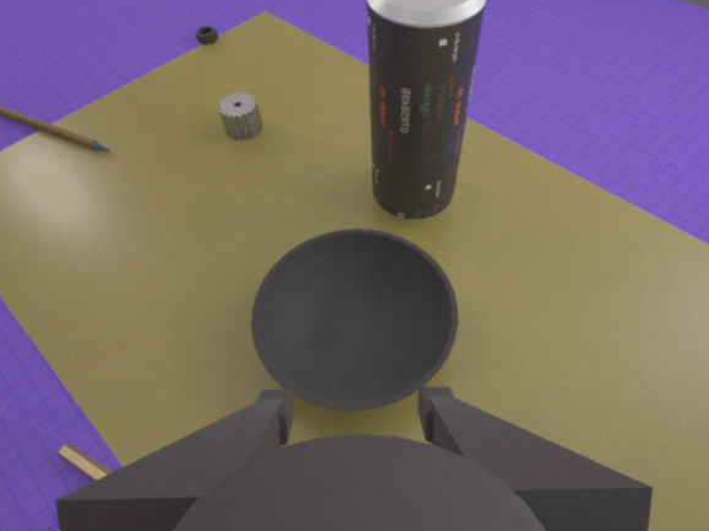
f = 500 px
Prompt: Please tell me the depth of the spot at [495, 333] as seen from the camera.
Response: ~26.5 centimetres

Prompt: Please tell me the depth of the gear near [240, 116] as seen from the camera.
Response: ~34.5 centimetres

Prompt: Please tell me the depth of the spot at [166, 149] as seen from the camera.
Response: ~36.2 centimetres

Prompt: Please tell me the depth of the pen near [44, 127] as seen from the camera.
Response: ~37.3 centimetres

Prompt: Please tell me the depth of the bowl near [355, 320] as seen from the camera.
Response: ~27.0 centimetres

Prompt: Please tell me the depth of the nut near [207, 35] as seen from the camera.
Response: ~43.1 centimetres

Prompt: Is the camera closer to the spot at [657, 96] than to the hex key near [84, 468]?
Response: nope

